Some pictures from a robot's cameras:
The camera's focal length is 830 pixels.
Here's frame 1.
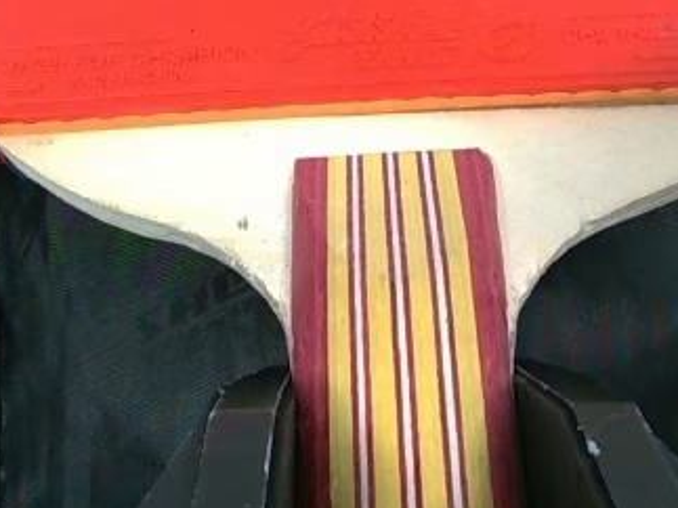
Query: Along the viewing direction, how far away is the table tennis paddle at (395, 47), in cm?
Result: The z-distance from the camera to the table tennis paddle at (395, 47) is 11.3cm.
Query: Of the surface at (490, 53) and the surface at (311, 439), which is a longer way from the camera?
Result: Between the surface at (490, 53) and the surface at (311, 439), the one lying at greater depth is the surface at (490, 53).
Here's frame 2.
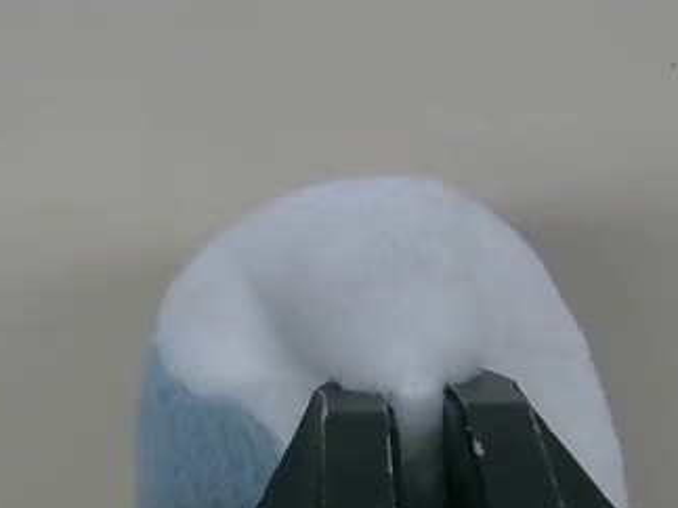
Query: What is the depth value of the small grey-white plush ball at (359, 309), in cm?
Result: Along the camera's viewing axis, the small grey-white plush ball at (359, 309) is 9.7cm out.
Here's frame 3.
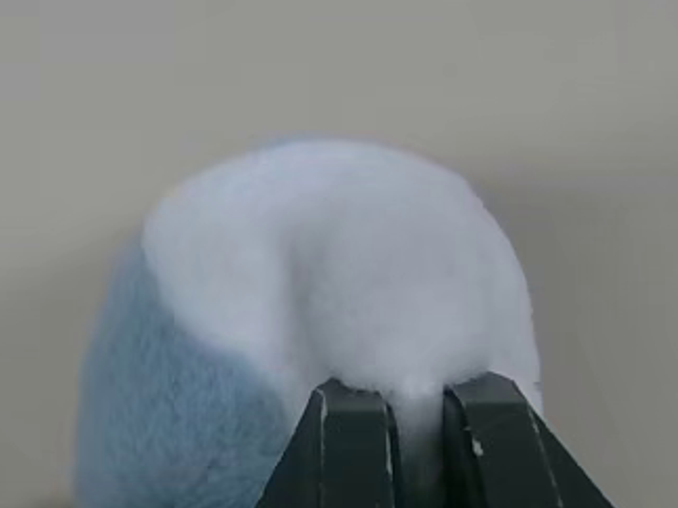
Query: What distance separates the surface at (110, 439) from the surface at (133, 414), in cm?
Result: A string stretched from the surface at (110, 439) to the surface at (133, 414) would measure 0.5cm.
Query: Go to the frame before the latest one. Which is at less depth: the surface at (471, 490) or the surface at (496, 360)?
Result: Measured from the camera, the closer of the surface at (471, 490) and the surface at (496, 360) is the surface at (471, 490).
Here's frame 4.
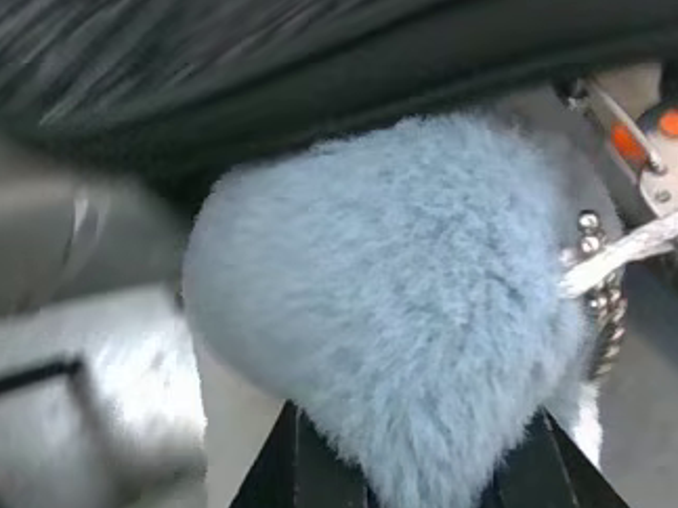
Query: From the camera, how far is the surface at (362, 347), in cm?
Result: The camera is separated from the surface at (362, 347) by 7.5cm.
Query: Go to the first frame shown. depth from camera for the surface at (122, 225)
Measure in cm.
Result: The surface at (122, 225) sits 10.9cm from the camera.
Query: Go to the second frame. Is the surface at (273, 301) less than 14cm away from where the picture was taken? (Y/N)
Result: Y
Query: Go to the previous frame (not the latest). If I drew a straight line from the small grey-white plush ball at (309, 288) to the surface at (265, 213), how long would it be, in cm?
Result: A straight line from the small grey-white plush ball at (309, 288) to the surface at (265, 213) would be 1.3cm long.
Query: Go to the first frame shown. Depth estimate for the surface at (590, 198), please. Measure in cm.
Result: The range from the camera to the surface at (590, 198) is 10.4cm.
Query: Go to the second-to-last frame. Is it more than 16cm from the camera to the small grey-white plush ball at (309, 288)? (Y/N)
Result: N
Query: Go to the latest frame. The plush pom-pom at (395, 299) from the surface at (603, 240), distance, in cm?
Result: Taking depth into account, the plush pom-pom at (395, 299) and the surface at (603, 240) are 2.3cm apart.
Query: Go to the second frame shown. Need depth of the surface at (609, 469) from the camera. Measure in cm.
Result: The surface at (609, 469) sits 10.7cm from the camera.
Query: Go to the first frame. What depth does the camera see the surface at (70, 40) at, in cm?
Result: The distance from the camera to the surface at (70, 40) comes out to 11.4cm.
